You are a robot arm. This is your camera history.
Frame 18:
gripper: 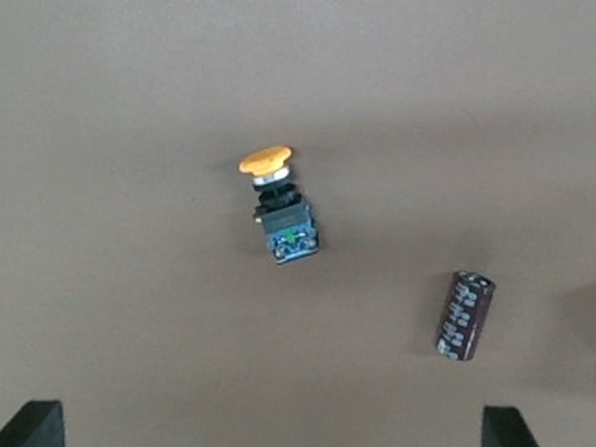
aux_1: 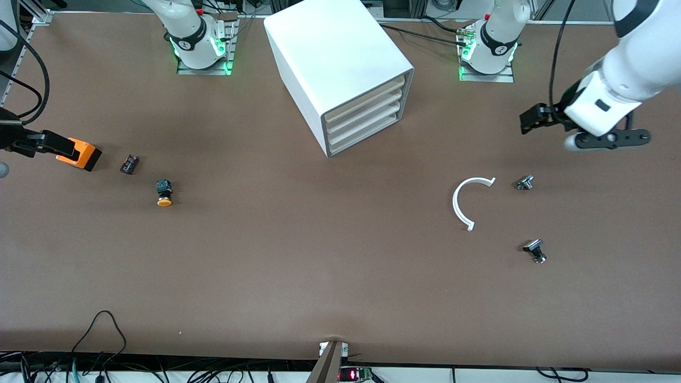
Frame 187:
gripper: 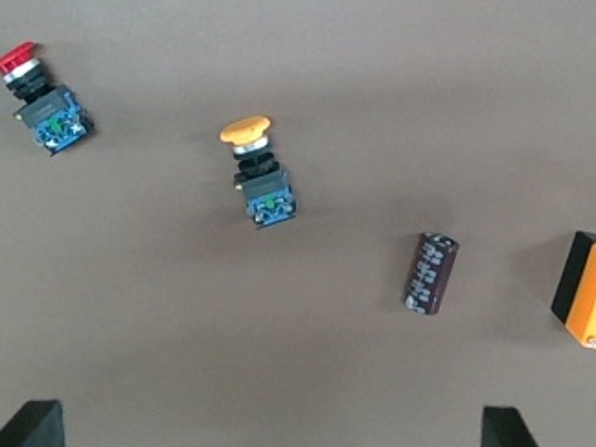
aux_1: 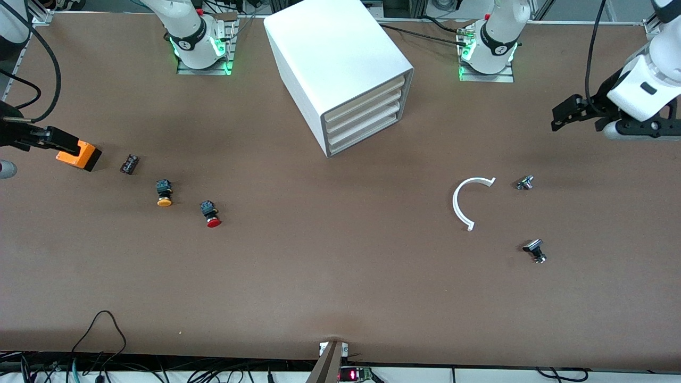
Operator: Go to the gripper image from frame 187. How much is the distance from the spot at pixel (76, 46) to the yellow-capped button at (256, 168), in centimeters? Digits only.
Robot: 16.1
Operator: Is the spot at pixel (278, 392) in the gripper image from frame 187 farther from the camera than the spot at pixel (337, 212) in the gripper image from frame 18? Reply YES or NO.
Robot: YES
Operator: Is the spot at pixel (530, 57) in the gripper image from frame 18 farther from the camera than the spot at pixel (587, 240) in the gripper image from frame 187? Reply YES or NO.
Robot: NO
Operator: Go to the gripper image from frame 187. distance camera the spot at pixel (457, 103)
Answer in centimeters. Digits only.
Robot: 55.4
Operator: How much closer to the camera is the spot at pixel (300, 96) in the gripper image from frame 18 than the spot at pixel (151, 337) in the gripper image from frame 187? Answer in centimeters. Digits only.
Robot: 8.9
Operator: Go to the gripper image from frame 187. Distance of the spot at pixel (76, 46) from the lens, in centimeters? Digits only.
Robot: 52.6
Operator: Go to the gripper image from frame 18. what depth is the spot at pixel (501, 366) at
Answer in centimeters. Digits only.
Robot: 56.7
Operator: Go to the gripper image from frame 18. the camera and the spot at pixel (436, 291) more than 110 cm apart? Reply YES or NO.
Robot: NO
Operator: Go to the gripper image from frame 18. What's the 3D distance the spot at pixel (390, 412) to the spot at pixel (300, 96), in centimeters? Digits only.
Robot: 26.3
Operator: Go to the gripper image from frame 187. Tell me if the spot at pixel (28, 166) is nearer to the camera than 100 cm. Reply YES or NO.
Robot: YES
